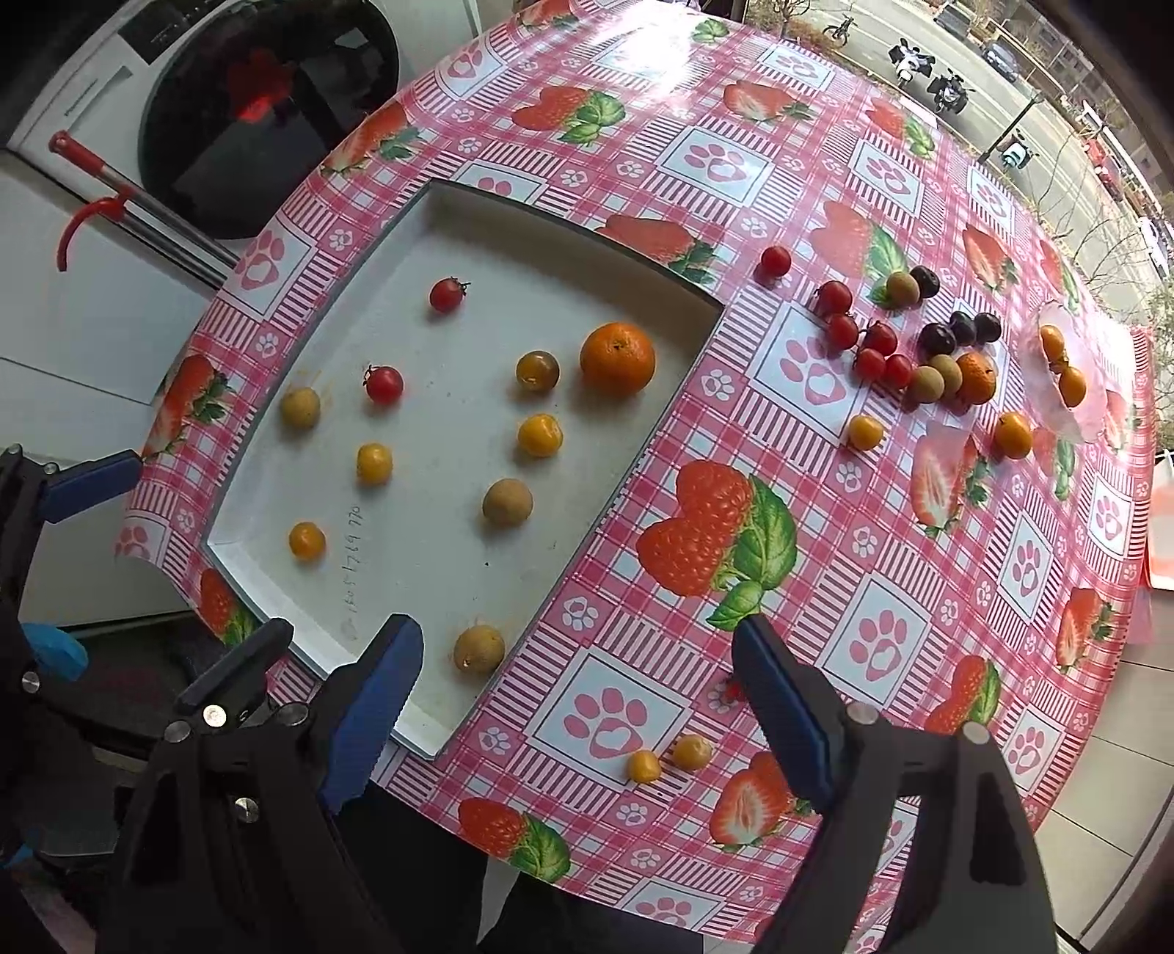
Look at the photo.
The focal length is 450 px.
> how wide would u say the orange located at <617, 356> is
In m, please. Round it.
Just about 0.04 metres.
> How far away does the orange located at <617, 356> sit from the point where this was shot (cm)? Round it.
Looks like 21 centimetres.
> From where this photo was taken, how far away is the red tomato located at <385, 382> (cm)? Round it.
23 centimetres.
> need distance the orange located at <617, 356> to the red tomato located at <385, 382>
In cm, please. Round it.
I'd say 13 centimetres.
